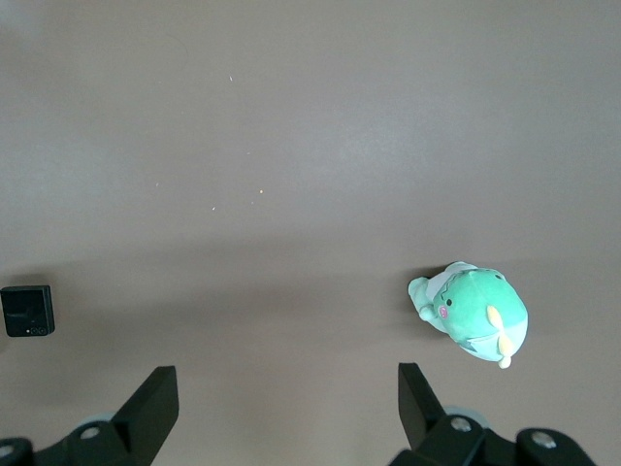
**Question:** How far from the camera would you say the plush toy at pixel x=469, y=301 is?
Options: 440 mm | 299 mm
**Answer:** 440 mm

**Question:** How broad is the plush toy at pixel x=469, y=301?
Options: 182 mm | 333 mm | 54 mm | 99 mm
**Answer:** 99 mm

